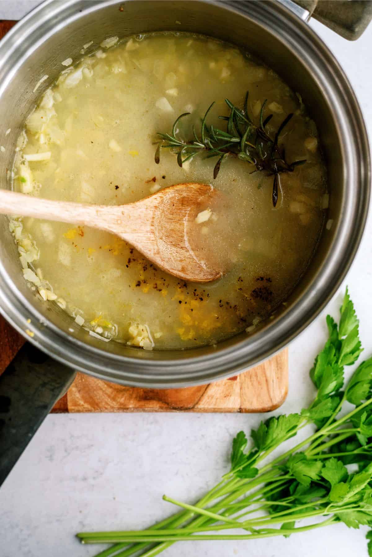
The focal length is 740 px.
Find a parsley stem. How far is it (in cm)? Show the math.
Position in the image: (218, 536)
Opposite edges: (86, 541), (336, 521)
Size in pixels = √((336 - 86)² + (541 - 521)²) = 251 px
True size ≈ 16.9 cm
Depth = focal length × true size / size in pixels = 740 × 16.9 / 251 = 49.8 cm
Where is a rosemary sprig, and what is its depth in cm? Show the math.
Position in the image: (233, 142)
Opposite edges: (157, 133), (305, 160)
Size in pixels = √((305 - 157)² + (160 - 133)²) = 150 px
True size ≈ 9.1 cm
Depth = focal length × true size / size in pixels = 740 × 9.1 / 150 = 44.9 cm
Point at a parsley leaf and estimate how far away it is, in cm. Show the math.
Position in the image: (348, 333)
Opposite edges: (347, 288), (349, 365)
Size in pixels = √((349 - 347)² + (365 - 288)²) = 77 px
True size ≈ 5.0 cm
Depth = focal length × true size / size in pixels = 740 × 5.0 / 77 = 48.1 cm
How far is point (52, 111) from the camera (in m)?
0.461
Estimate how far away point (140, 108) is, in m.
0.459
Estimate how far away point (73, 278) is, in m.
0.456
